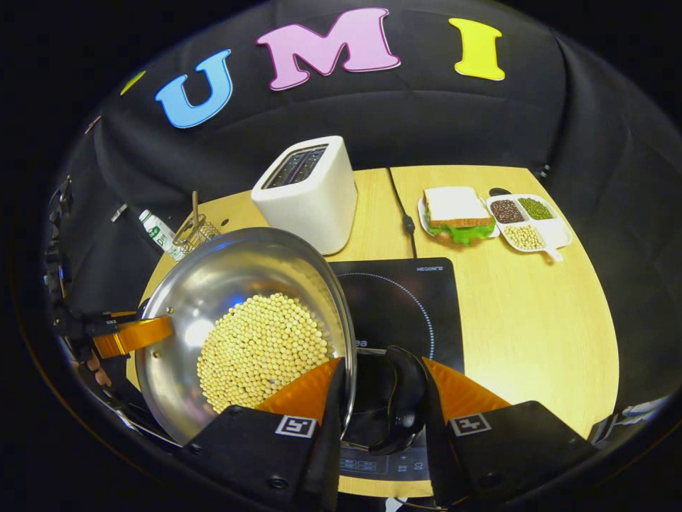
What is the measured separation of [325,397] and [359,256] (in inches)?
12.68

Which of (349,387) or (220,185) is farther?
(220,185)

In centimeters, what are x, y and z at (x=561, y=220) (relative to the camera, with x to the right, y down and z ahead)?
(40.4, -8.1, 27.4)

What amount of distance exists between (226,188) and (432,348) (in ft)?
2.982

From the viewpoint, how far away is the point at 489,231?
301 millimetres

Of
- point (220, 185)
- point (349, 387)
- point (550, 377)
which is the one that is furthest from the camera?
point (220, 185)

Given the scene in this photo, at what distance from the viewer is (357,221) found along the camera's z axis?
1.508ft

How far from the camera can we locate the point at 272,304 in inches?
9.03

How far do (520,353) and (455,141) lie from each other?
0.670 meters

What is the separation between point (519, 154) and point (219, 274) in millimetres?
895

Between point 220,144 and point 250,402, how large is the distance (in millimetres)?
842

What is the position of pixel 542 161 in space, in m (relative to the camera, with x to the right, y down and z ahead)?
(0.701, -0.409, 0.516)

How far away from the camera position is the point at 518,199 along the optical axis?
0.348 meters

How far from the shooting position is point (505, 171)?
43.8 centimetres

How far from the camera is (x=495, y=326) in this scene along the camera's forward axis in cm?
23.7

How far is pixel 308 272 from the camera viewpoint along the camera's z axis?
0.619ft

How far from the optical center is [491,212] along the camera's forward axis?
0.347 m

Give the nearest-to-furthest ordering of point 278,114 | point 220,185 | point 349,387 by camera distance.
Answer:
1. point 349,387
2. point 278,114
3. point 220,185

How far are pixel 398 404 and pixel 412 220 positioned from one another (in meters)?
0.382

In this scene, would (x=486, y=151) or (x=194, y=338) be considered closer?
(x=194, y=338)

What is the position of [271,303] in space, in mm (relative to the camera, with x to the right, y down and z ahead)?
(-74, 55, 230)

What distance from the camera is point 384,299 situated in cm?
27.3

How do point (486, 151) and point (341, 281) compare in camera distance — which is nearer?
point (341, 281)
